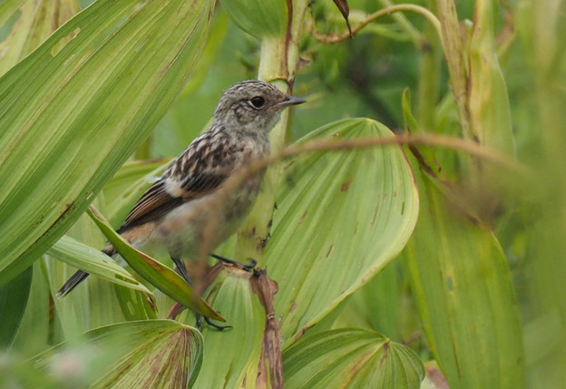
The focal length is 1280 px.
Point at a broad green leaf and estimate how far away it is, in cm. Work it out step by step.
Position in the image: (336, 222)
Edge pixels: (282, 335), (384, 126)
Size in the image = √((384 − 282)² + (335 − 126)²) = 233 px
Actual size ≈ 8.6 cm
Depth = focal length × actual size / size in the image = 1280 × 8.6 / 233 = 47.2 cm
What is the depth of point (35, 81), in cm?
40.4
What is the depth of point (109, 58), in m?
0.407
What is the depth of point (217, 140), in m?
0.648
